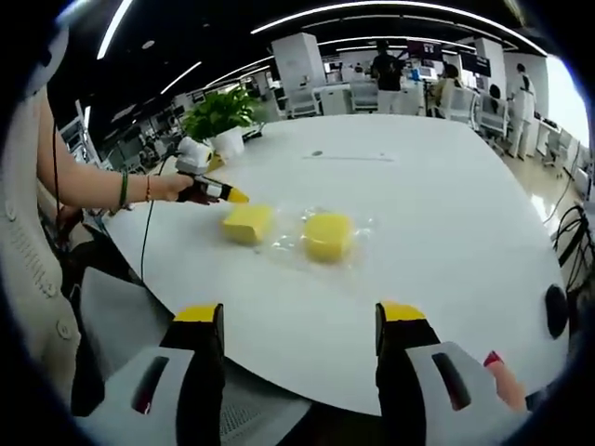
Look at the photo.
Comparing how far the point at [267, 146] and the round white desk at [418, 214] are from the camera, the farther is the point at [267, 146].
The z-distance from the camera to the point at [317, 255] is 31.5 centimeters.
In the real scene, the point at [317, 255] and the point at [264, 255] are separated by 9.8 centimeters, point to point.
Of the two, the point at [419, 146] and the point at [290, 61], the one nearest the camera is the point at [419, 146].
